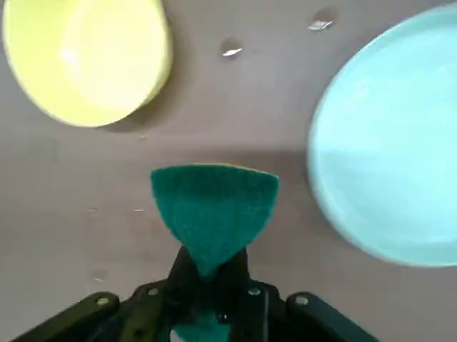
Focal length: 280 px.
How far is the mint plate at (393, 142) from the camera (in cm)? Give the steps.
Real size ≈ 17.2 cm
Edges: (382, 33), (382, 258)
Size in the image = 258 - 33 = 225 px
Depth = focal length · real size / size in the image = 280 · 17.2 / 225 = 21.4 cm
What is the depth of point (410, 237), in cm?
22.4
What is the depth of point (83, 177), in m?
0.262
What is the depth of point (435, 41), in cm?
19.4
